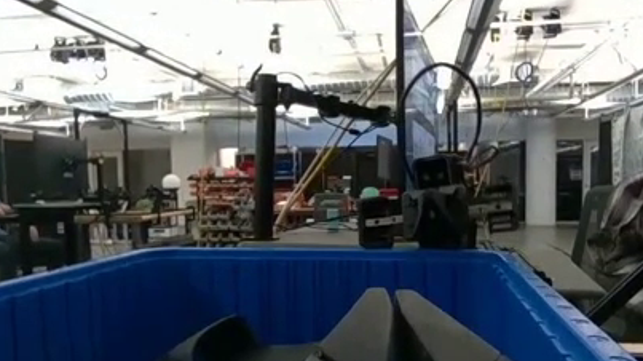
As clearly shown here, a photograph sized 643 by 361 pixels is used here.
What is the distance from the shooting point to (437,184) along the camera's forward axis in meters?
0.621

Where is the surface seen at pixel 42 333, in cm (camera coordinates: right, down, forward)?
(-27.7, 15.2, 51.3)

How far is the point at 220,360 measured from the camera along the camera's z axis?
1.781 ft

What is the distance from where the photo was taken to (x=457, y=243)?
2.221 ft

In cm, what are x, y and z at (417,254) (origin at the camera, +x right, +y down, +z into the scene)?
(12.2, 9.5, 64.8)

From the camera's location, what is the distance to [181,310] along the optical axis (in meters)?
0.718

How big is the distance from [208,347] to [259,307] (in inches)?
6.35

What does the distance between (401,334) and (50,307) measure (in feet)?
1.782

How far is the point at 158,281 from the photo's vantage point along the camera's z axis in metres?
0.714

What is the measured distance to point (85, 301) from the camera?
586 mm

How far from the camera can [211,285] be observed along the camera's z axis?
0.711 meters

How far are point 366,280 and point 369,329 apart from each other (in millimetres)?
594

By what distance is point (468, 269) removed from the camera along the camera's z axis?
62.5 centimetres

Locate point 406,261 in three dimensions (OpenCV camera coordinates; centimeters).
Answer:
(10.9, 10.4, 65.3)

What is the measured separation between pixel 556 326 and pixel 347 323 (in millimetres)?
264

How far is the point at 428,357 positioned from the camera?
2.89 inches
